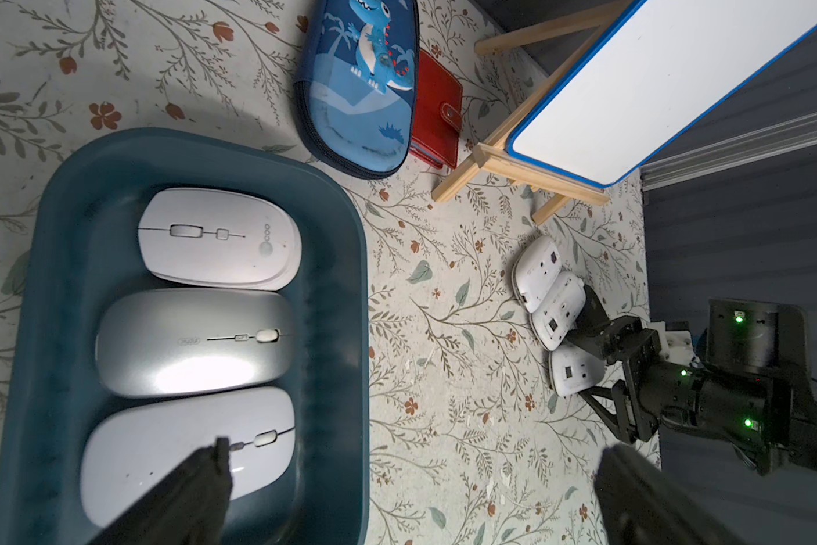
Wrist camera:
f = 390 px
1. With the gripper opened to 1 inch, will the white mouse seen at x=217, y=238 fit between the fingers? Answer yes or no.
no
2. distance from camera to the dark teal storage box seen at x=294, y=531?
It's roughly 26.5 centimeters from the lens.
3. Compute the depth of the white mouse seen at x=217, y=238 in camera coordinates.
23.6 centimeters from the camera.
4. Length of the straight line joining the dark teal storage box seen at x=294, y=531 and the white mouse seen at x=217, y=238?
Looks like 19.2 centimeters.
